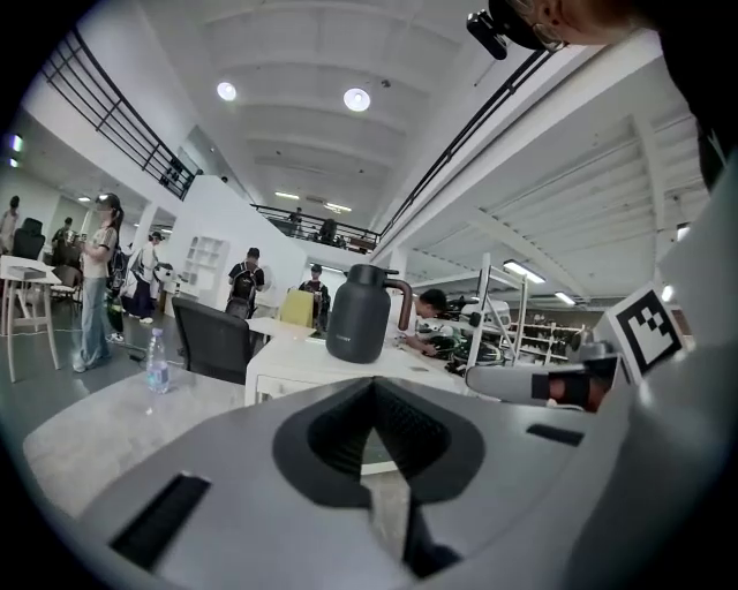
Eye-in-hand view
- does point [390, 237] sit closer to the lens than the white table at pixel [290, 372] does
Return JSON.
- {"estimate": false}
- Using depth, how far is the white table at pixel [290, 372] from point [325, 206] in feet? Return JSON.
- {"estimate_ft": 23.3}
- Need depth of point [308, 171] from the camera. (in feet) Return JSON.
- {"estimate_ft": 18.1}
